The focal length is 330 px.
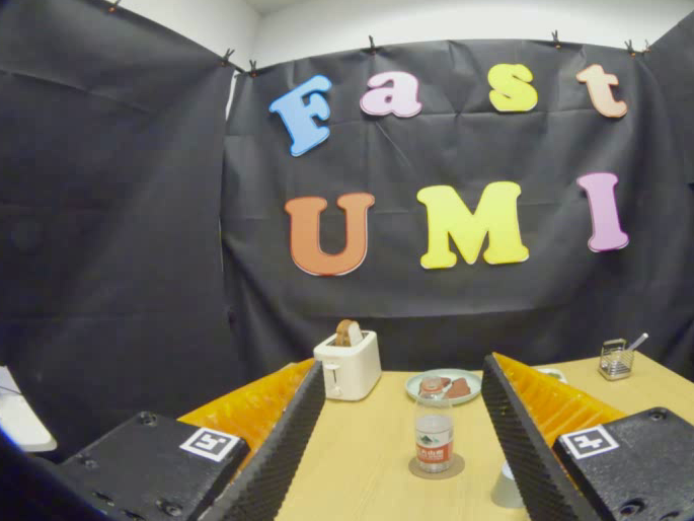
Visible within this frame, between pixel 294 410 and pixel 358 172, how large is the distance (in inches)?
28.25

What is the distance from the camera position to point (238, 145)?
0.81m

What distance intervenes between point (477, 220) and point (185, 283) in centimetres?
84.2

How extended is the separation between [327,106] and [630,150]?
0.76 meters

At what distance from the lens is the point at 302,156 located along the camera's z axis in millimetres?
781

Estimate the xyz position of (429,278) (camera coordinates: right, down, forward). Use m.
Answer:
(0.193, 0.050, 0.770)

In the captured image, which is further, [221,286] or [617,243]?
[221,286]

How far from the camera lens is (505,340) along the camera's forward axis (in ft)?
2.50

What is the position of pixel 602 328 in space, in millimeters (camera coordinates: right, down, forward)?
(641, 222, 652)

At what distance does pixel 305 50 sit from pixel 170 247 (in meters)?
0.84

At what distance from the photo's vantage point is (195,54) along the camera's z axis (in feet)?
2.33

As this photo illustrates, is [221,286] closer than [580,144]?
No

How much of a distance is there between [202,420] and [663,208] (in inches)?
37.62

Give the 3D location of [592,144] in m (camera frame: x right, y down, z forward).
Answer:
(0.561, -0.305, 0.570)

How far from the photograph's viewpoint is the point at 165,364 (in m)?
0.88

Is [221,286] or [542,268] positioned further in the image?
[221,286]

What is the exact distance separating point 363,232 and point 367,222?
0.096 feet

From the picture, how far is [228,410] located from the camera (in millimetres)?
91

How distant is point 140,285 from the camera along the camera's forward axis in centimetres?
84.6

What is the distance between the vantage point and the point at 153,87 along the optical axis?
726 mm

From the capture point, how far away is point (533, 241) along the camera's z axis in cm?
67.8
